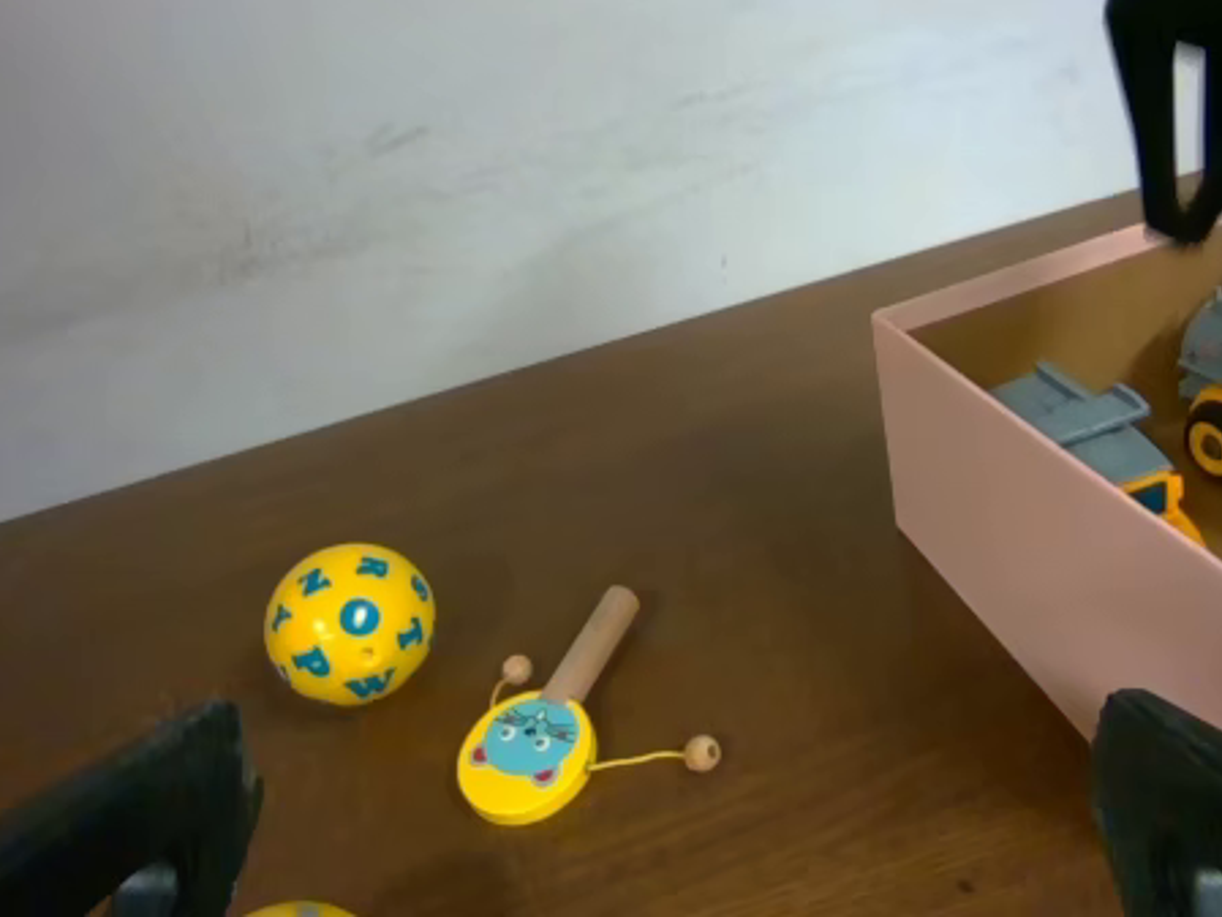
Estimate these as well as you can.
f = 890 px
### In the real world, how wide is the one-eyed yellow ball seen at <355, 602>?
about 0.062 metres

